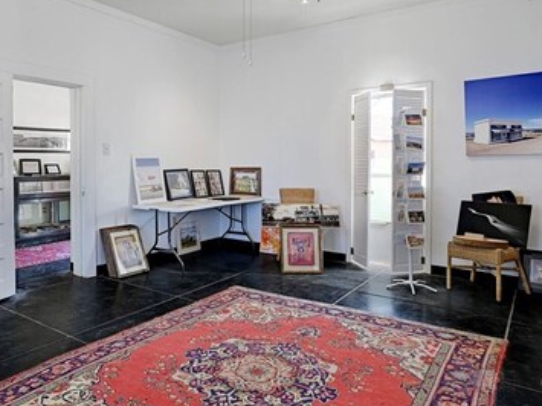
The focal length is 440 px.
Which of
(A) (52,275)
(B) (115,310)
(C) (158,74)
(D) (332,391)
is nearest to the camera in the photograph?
(D) (332,391)

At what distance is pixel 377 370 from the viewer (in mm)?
3031

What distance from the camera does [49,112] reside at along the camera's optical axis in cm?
700

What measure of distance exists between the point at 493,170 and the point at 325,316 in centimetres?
266

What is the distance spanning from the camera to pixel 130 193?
5.43 meters

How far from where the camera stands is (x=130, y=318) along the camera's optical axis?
144 inches

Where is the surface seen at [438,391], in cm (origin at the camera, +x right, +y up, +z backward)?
(92, -105, -281)

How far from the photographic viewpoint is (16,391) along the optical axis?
244cm

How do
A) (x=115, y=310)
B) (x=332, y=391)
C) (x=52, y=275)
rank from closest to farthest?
(x=332, y=391) → (x=115, y=310) → (x=52, y=275)

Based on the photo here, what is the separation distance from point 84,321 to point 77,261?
5.03 feet

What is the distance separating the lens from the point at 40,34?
4.11 metres

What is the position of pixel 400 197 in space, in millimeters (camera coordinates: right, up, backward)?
(1359, 86, -5101)

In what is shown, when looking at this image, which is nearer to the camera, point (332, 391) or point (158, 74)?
point (332, 391)

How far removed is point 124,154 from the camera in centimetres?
529

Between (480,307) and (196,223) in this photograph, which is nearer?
(480,307)

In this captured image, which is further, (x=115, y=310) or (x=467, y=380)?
(x=115, y=310)

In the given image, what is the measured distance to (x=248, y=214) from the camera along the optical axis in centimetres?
682

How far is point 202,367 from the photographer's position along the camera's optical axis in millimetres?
2902

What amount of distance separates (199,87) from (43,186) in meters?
2.96

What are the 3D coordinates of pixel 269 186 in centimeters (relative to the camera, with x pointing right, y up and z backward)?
(-6, 26, -659)

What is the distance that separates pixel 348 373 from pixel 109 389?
145 centimetres

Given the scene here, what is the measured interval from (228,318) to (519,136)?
3576 millimetres

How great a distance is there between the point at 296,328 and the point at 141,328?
1.21 m
